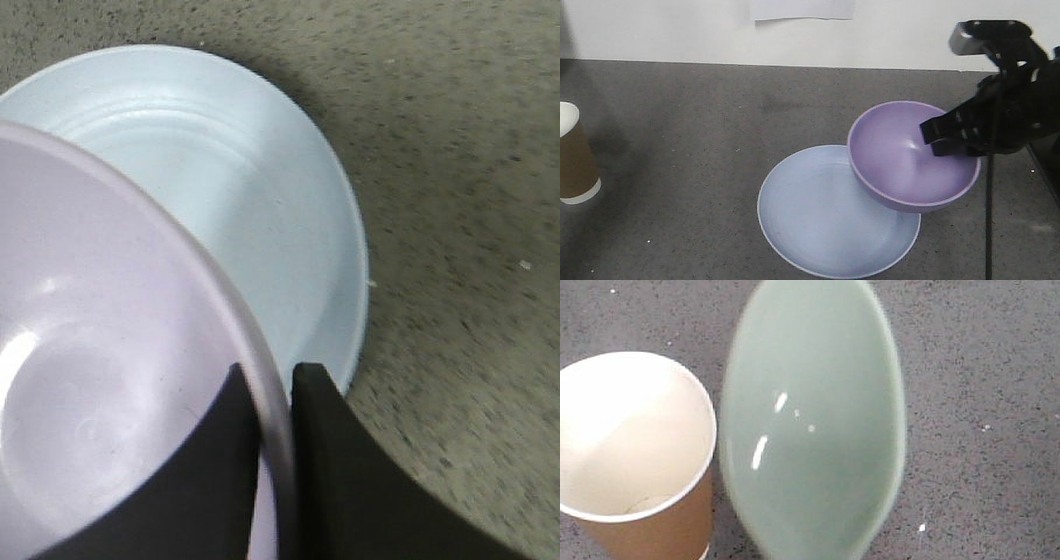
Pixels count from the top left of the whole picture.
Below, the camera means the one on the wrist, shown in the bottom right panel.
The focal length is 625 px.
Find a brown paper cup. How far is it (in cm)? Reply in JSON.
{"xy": [627, 462], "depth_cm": 34.9}
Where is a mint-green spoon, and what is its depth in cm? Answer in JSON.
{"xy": [813, 433], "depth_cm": 14.2}
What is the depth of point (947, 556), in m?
0.40
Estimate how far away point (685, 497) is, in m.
0.27
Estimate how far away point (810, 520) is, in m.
0.13
